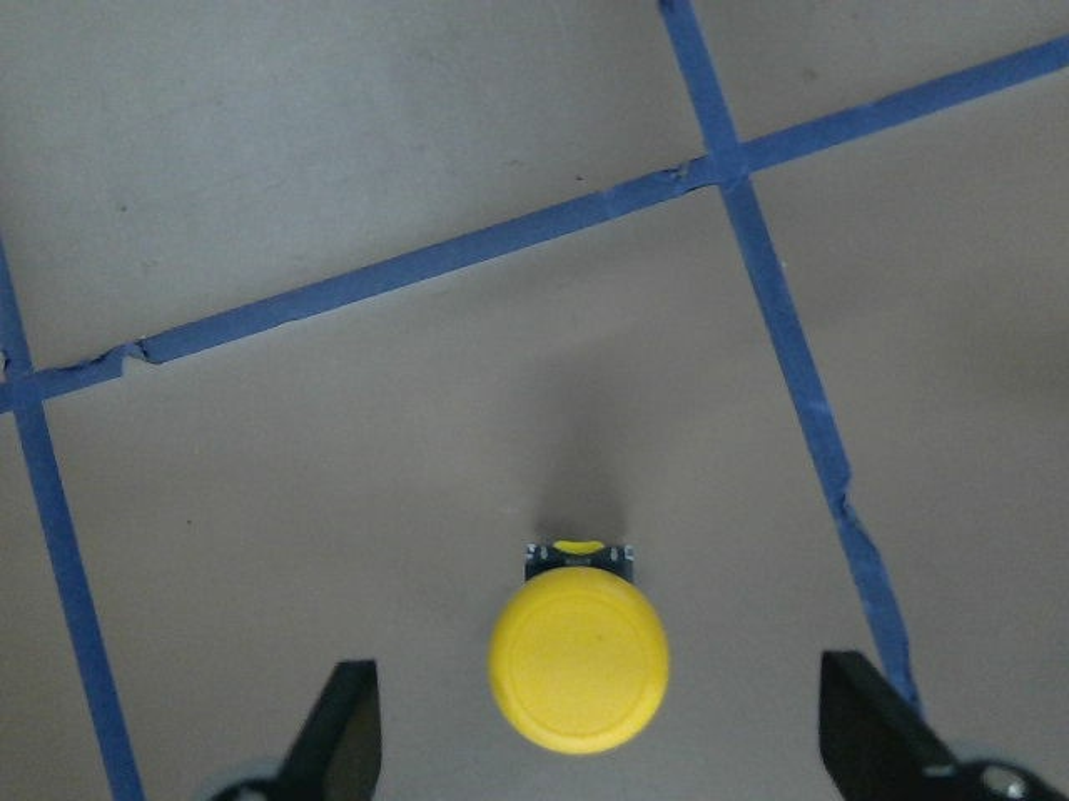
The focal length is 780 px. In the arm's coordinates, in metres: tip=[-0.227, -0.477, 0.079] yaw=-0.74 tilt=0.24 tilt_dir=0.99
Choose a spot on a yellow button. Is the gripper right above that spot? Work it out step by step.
Yellow button: pixel (580, 643)
Where the gripper would land: (593, 664)
Offset right in the picture ≈ -0.003 m
Offset up in the picture ≈ 0.004 m
Picture right, in the arm's axes = (cos(yaw), sin(yaw)) = (cos(-0.74), sin(-0.74)) = (0.738, -0.674)
Picture up, in the arm's axes = (-sin(yaw), cos(yaw)) = (0.674, 0.738)
Move = offset right × picture right + offset up × picture up = -0.003 × (0.738, -0.674) + 0.004 × (0.674, 0.738) = (0.000, 0.005) m
Target = tip + move = (-0.227, -0.477) + (0.000, 0.005) = (-0.227, -0.472) m
Distance to move = √(0.000² + 0.005²) = 0.005 m
Lined up (within 0.02 m)? 0.005 < 0.02, so yes
